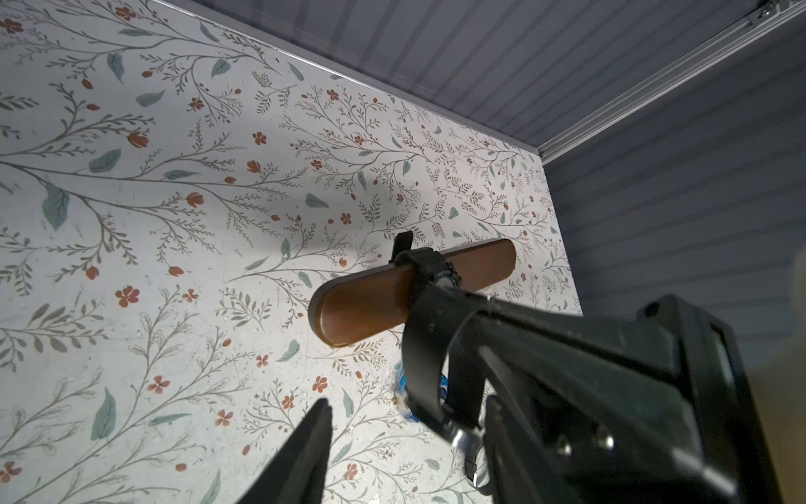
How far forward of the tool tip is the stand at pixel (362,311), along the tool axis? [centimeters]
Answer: 10.3 centimeters
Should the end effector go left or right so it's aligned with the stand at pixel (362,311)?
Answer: left
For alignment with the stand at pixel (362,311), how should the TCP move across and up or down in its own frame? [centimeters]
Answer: left: 2.9 centimeters, then down: 4.2 centimeters
